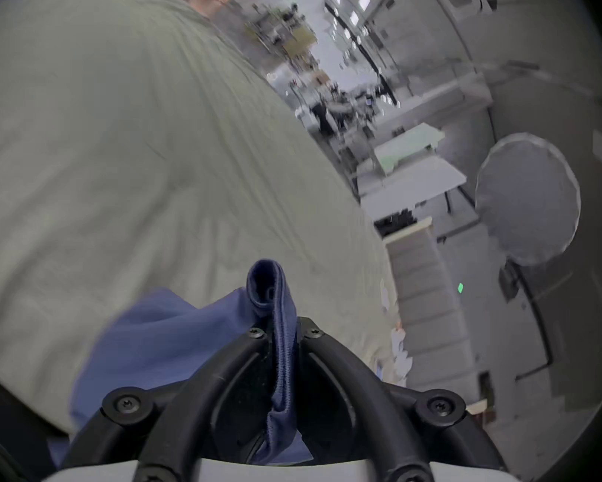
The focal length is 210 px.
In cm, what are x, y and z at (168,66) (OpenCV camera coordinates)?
(-25.8, -34.6, 26.7)

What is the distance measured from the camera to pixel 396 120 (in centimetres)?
467.2

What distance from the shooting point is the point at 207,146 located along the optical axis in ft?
1.011

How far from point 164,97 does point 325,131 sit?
3.863 meters

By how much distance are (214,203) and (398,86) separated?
298.37 inches

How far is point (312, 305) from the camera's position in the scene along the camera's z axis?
1.370 feet

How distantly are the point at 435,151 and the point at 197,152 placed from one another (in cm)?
469.1

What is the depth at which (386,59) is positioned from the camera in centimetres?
456.2

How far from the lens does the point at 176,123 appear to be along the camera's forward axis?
0.848 ft

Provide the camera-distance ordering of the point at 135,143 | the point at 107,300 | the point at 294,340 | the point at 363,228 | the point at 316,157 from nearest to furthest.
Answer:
the point at 294,340, the point at 107,300, the point at 135,143, the point at 316,157, the point at 363,228

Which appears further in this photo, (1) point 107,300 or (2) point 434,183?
(2) point 434,183

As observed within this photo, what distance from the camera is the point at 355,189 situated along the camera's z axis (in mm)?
4047

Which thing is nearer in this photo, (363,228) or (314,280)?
(314,280)

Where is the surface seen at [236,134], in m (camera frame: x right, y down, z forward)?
(-0.135, -0.225, 0.398)

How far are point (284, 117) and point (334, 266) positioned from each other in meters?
0.584

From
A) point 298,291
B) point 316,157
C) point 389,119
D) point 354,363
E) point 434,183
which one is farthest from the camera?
point 389,119

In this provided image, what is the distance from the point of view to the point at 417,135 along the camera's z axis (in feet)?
11.938

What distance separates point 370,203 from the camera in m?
3.368

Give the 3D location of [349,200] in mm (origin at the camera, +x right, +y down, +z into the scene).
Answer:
(257, -210, 1080)

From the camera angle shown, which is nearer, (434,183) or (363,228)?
(363,228)

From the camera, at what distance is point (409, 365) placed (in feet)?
2.618

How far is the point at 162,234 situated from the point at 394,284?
1251 millimetres

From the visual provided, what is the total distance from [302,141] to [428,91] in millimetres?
6663
